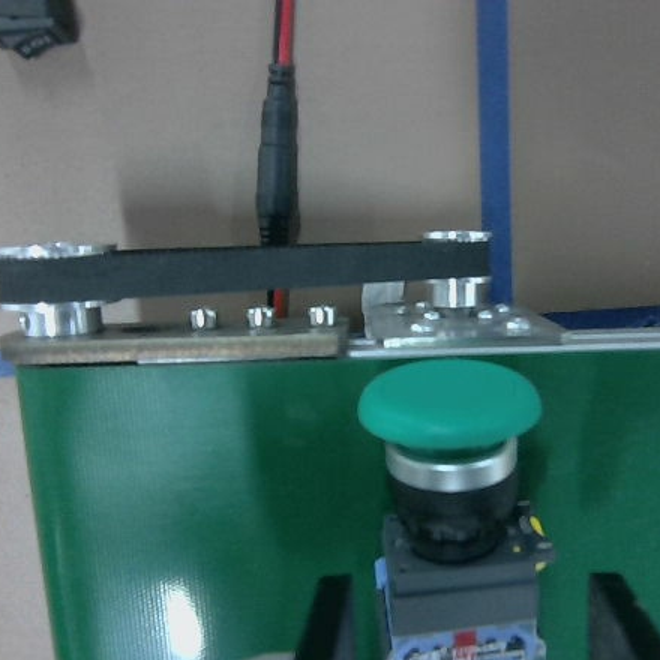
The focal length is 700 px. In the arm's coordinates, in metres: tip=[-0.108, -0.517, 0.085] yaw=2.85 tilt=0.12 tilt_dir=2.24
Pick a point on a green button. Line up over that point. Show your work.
Green button: at (452, 425)
Spot straight below the gripper: (467, 612)
Gap right in the picture ≈ -0.003 m
Gap up in the picture ≈ 0.046 m
Picture right, in the arm's axes = (cos(yaw), sin(yaw)) = (cos(2.85), sin(2.85)) = (-0.958, 0.287)
Picture up, in the arm's axes = (-sin(yaw), cos(yaw)) = (-0.287, -0.958)
Move = gap right × picture right + gap up × picture up = -0.003 × (-0.958, 0.287) + 0.046 × (-0.287, -0.958) = (-0.010, -0.045) m
Goal = tip + move = (-0.108, -0.517) + (-0.010, -0.045) = (-0.118, -0.562) m
Length of the move = √((-0.010)² + (-0.045)²) = 0.046 m
Already lined up (within 0.02 m)? 0.046 ≥ 0.02, so no
